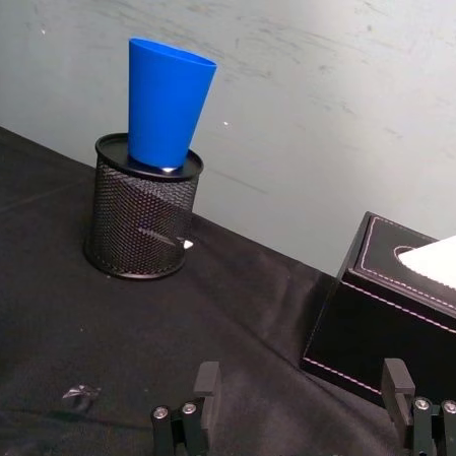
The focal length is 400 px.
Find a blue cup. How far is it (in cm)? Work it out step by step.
Location: (165, 102)
Opposite edges: (128, 97), (199, 118)
Span in pixels = sqrt((199 - 128)^2 + (118 - 97)^2) = 74 px
Actual span: about 5.2 cm
Depth = focal length * actual span / span in pixels = 400 * 5.2 / 74 = 28.1 cm
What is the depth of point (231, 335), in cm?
31.0
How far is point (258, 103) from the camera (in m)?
0.66
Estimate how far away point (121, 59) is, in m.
0.71
